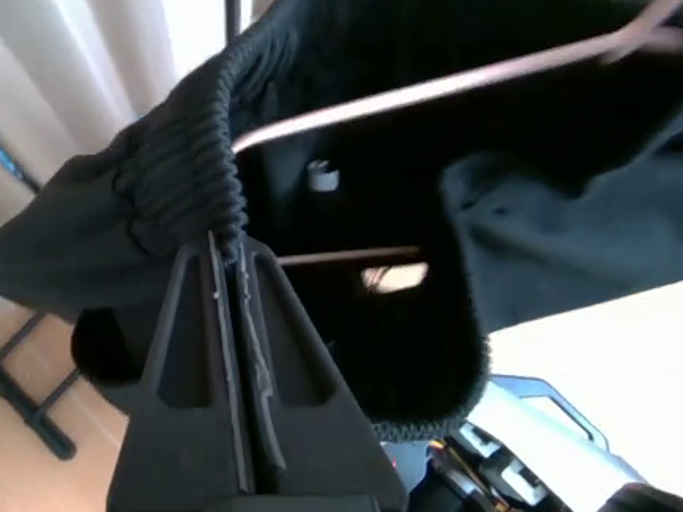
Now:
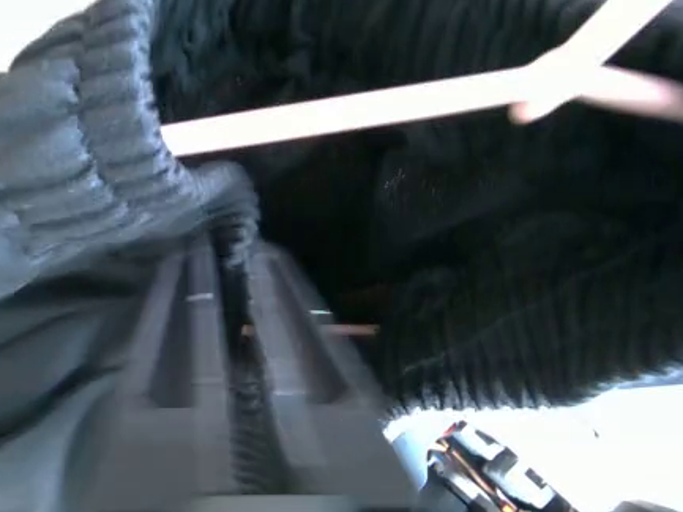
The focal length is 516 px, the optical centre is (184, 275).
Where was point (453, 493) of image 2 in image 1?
[449, 489]
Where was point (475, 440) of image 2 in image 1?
[472, 438]
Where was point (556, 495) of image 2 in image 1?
[548, 493]
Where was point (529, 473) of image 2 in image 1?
[523, 472]
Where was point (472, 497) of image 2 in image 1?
[468, 492]
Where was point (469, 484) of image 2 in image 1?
[465, 480]
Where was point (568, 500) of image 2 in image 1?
[560, 498]
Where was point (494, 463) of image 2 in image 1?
[489, 462]
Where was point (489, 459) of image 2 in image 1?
[485, 457]
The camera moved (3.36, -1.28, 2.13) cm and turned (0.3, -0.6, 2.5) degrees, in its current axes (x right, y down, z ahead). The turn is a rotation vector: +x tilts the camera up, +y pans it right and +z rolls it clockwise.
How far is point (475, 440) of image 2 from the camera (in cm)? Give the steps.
Match in image 1: (472, 438)
Lens distortion: small
Corrected for the turn = (472, 438) rotated by (-0.3, 0.6, -2.5) degrees = (487, 429)
Shift in x = 487 - 475 = 12 px
Pixels from centre = 487 - 184 = 303 px
Depth = (focal length * move right - pixels from centre * move ahead) / shift = (516 * 3.36 - 303 * 2.13) / 12 = (1733.76 - 645.39) / 12 = 1088.37 / 12 = 90.7 cm
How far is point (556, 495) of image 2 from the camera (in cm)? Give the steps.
Match in image 1: (548, 493)
Lens distortion: small
Corrected for the turn = (548, 493) rotated by (-0.3, 0.6, -2.5) degrees = (566, 481)
Shift in y = 481 - 495 = -14 px
Pixels from centre = 481 - 275 = 206 px
Depth = (focal length * move down - pixels from centre * move ahead) / shift = (516 * (-1.28) - 206 * 2.13) / (-14) = (-660.48 - 438.78) / (-14) = -1099.26 / (-14) = 78.5 cm
